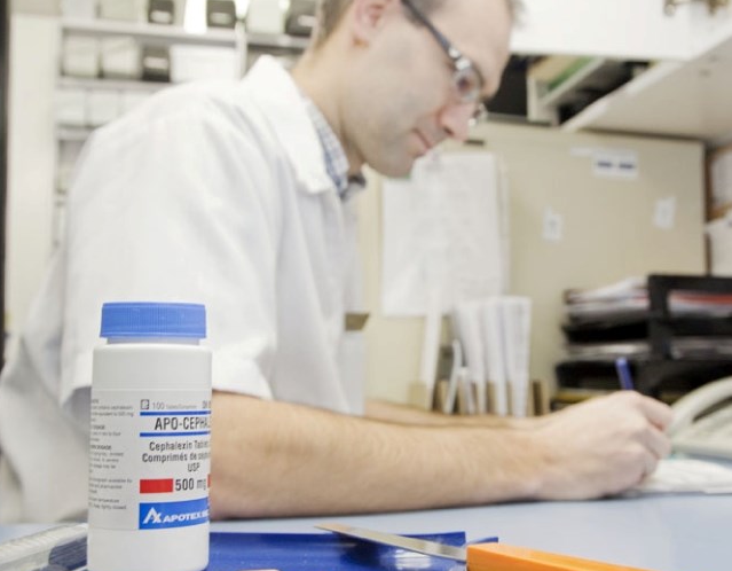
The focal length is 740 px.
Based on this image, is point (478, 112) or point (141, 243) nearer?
point (141, 243)

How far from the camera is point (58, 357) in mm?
764

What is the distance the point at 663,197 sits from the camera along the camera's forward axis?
5.15 ft

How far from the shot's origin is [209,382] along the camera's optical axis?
13.0 inches

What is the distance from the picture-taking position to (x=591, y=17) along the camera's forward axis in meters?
1.27

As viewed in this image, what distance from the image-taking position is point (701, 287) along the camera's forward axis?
1305 millimetres

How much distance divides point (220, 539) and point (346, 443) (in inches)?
9.6

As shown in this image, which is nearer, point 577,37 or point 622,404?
point 622,404

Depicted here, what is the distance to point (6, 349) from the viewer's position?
181cm

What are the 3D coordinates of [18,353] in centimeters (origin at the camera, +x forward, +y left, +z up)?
(81, 38, -7)

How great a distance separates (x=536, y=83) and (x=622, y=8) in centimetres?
33

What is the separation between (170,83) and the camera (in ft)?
9.40

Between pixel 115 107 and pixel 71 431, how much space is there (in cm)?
223

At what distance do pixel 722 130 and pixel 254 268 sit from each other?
120 cm

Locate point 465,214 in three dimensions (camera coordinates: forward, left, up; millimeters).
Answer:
(1503, -201, 142)

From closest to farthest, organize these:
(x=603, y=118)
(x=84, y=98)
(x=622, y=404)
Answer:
(x=622, y=404) < (x=603, y=118) < (x=84, y=98)

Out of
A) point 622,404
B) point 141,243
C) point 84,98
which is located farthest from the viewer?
point 84,98

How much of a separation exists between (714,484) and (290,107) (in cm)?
63

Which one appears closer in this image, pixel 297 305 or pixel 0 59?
pixel 297 305

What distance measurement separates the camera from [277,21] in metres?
2.94

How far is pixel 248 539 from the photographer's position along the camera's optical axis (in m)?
0.41

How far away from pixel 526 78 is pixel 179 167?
1.09 metres

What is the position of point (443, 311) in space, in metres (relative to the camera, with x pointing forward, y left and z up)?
(1.48, -0.15, -0.05)
